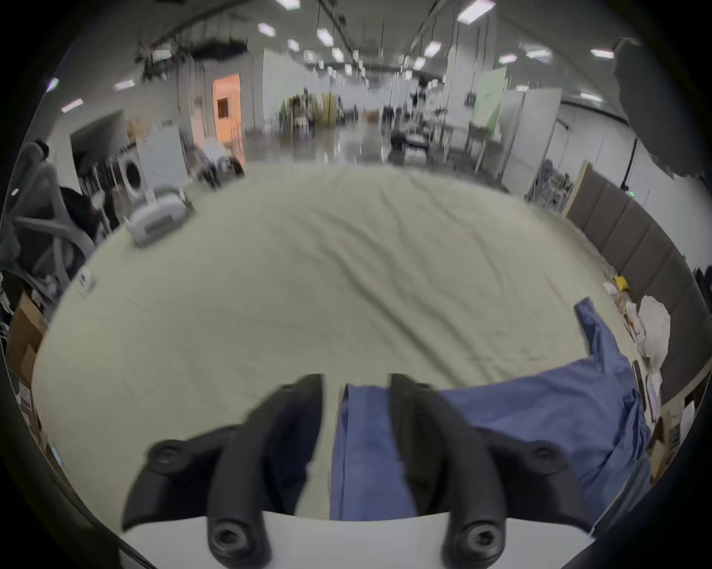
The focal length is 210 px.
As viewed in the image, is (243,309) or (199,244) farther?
(199,244)

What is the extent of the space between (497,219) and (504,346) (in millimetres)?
440

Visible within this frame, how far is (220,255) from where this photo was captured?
0.976 ft

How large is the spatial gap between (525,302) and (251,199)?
622 millimetres

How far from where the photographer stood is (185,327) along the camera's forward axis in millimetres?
203

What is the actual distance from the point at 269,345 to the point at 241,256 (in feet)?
0.560

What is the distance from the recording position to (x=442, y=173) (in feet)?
8.367

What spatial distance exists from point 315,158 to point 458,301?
3125 mm

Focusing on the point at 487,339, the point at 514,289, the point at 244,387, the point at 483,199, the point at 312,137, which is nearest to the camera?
the point at 244,387

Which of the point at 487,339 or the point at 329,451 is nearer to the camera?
the point at 329,451

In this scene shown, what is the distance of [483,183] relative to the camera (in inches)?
100.58

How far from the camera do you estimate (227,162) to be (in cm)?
56.9

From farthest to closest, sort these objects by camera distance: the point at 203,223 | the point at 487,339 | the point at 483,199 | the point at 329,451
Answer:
the point at 483,199
the point at 203,223
the point at 487,339
the point at 329,451

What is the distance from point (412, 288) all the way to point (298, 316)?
0.504ft

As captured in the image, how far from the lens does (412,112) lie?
8.877 ft

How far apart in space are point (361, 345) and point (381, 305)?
0.061 meters

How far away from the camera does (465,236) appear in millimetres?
398

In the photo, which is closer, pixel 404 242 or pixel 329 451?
pixel 329 451

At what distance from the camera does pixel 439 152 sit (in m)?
3.235

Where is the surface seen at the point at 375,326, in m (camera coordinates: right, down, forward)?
(0.022, 0.047, 0.232)

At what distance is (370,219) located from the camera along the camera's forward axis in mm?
404

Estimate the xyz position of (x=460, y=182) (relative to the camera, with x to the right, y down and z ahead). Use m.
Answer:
(0.410, -0.409, 0.704)

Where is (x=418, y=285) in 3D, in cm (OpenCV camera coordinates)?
(8.5, 0.1, 28.3)
